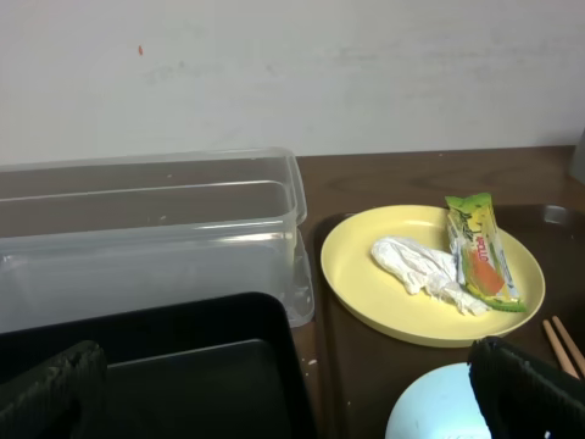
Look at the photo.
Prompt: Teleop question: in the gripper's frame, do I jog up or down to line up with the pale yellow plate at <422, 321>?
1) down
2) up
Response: 1)

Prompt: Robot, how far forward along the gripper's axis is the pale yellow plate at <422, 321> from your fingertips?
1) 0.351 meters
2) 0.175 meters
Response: 2)

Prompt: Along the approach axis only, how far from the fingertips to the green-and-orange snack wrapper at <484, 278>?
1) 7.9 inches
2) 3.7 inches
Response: 1)

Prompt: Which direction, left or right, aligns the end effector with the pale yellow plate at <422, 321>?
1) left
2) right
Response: 2)

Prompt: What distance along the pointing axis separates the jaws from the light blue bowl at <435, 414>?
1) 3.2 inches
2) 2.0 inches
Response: 1)

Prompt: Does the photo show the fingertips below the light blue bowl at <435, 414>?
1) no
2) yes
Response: 1)

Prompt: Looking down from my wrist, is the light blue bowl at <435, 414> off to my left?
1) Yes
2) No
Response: 2)

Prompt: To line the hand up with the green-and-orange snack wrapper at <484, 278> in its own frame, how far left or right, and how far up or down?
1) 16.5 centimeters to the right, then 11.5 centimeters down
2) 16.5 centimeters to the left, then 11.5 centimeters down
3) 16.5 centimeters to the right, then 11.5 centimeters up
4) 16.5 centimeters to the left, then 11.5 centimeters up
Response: 1)

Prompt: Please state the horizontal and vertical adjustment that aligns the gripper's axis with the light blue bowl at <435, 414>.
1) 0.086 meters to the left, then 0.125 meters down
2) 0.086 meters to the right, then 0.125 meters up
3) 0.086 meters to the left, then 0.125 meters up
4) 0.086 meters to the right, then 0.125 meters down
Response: 4)

